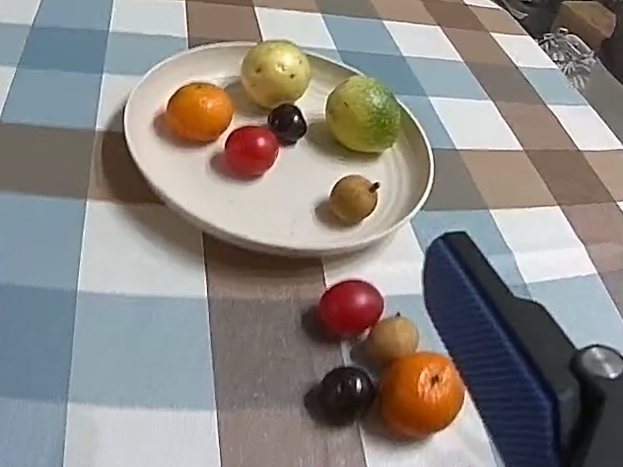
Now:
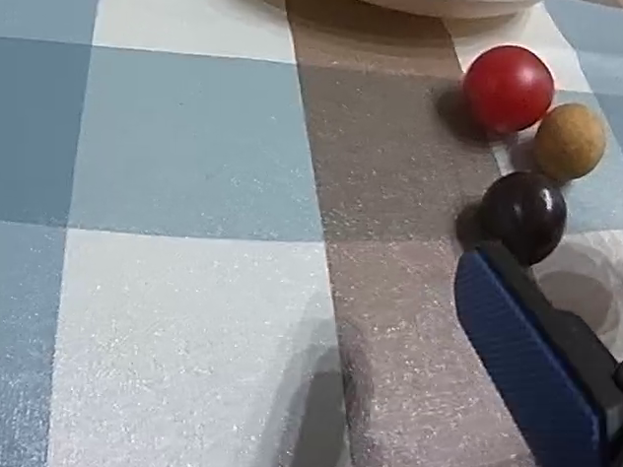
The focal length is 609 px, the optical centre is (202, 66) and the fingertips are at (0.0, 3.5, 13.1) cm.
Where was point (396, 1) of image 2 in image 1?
[275, 252]
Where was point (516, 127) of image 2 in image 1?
[355, 332]
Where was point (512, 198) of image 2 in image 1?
[336, 383]
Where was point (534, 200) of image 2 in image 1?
[348, 385]
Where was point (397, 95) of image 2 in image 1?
[275, 314]
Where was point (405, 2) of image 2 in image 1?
[281, 252]
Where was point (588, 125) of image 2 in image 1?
[400, 331]
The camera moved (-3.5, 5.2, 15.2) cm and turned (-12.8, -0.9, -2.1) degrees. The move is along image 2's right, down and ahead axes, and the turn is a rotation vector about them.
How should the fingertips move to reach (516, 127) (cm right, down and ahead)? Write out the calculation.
In image 1: (355, 332)
Lens distortion: too large to triangulate
Depth by eye ≈ 17.6 cm
Right of the camera ≈ 10.1 cm
Down from the camera ≈ 2.0 cm
Offset = (right, down, depth) - fingertips = (10.1, 2.0, 17.6) - (0.0, 3.5, 13.1) = (10.1, -1.5, 4.5) cm
If I closed now, would that point be between the fingertips? no
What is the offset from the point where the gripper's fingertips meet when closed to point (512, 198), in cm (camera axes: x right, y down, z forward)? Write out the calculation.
In image 1: (336, 383)
Lens distortion: too large to triangulate
Depth by eye ≈ 14.9 cm
Right of the camera ≈ 8.5 cm
Down from the camera ≈ 3.6 cm
Offset = (right, down, depth) - fingertips = (8.5, 3.6, 14.9) - (0.0, 3.5, 13.1) = (8.5, 0.1, 1.8) cm
If I closed now, would that point be between the fingertips? no
